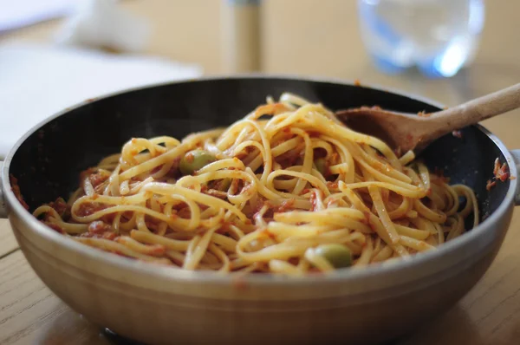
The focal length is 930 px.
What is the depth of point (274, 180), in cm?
52.3
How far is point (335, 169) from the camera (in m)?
0.525
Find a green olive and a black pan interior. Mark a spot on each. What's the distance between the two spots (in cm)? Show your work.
Green olive: at (335, 255), depth ≈ 43.5 cm
Black pan interior: at (217, 109), depth ≈ 60.2 cm
Difference in the image plane ≈ 10.1 cm
Depth difference = 60.2 - 43.5 = 16.7 cm
Straight-line distance = sqrt(difference in the image plane^2 + depth difference^2) = sqrt(10.1^2 + 16.7^2) = 19.5 cm
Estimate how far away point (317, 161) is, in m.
0.538
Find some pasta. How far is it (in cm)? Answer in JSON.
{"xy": [263, 198], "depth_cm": 50.6}
